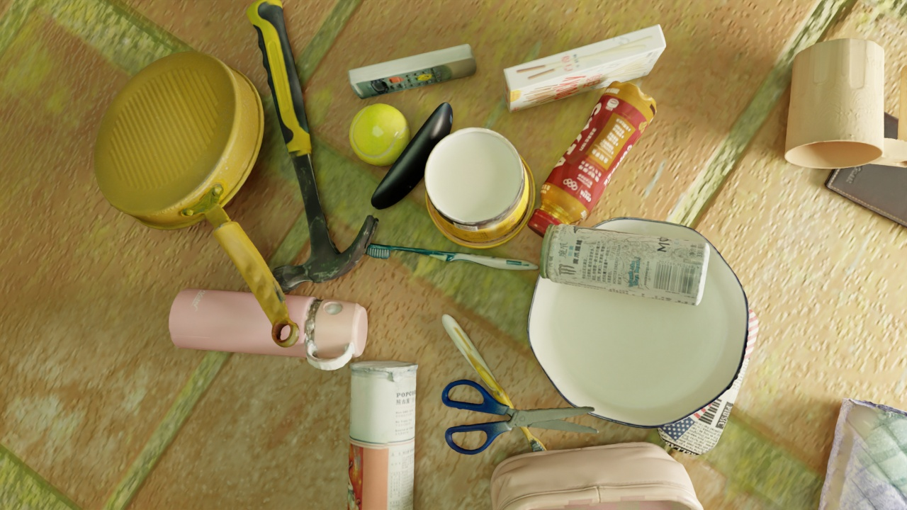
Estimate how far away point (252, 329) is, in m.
0.649
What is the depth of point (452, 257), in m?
0.694
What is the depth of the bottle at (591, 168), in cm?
67.3
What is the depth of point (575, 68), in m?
0.653
